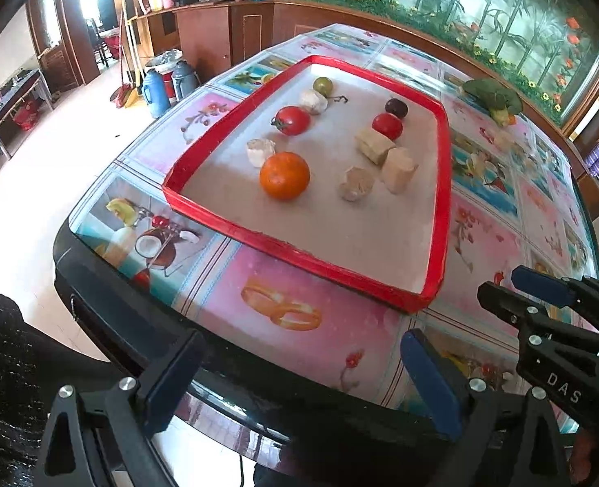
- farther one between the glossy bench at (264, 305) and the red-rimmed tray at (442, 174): The red-rimmed tray
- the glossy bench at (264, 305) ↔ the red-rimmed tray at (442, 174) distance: 19 cm
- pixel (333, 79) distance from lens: 30 cm
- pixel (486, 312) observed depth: 17 cm
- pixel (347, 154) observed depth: 22 cm
